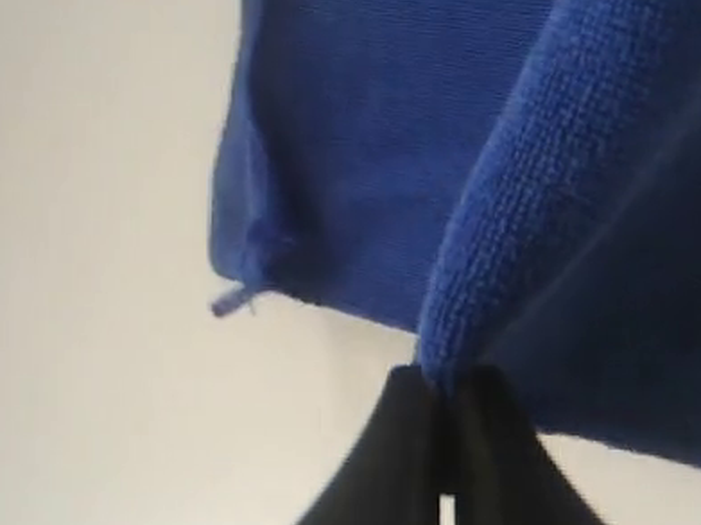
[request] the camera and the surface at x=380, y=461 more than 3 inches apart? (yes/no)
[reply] yes
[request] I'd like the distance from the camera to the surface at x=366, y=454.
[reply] Roughly 3.7 inches.
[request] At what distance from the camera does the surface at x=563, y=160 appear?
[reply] That's 4.3 inches.
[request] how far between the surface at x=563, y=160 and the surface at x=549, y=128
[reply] About 0.2 inches, straight-line.
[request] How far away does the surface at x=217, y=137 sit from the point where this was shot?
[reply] 12.4 inches or so.
